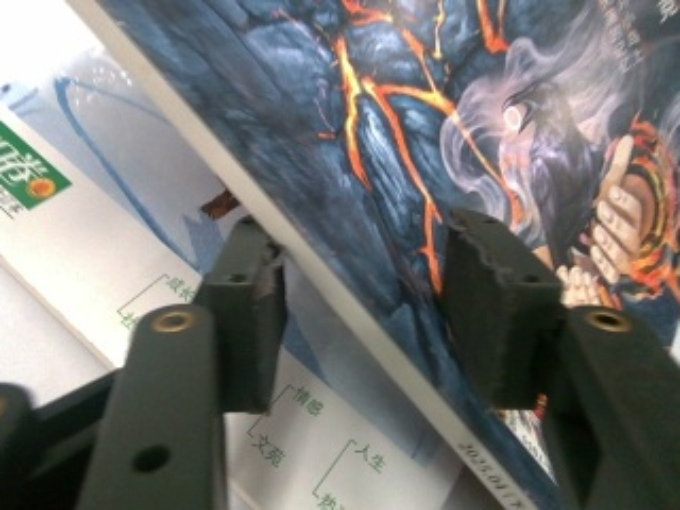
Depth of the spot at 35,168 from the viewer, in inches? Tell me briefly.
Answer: The spot at 35,168 sits 5.5 in from the camera.
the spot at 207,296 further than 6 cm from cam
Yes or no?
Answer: Yes.
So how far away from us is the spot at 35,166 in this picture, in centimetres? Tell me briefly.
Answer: Measured from the camera, the spot at 35,166 is 13.9 cm away.
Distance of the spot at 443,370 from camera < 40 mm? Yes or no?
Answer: No.
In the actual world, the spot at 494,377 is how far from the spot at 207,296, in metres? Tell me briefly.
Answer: distance from the spot at 494,377 to the spot at 207,296 is roughly 0.051 m
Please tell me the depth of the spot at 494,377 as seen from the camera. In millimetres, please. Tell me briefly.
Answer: The camera sees the spot at 494,377 at a depth of 81 mm.
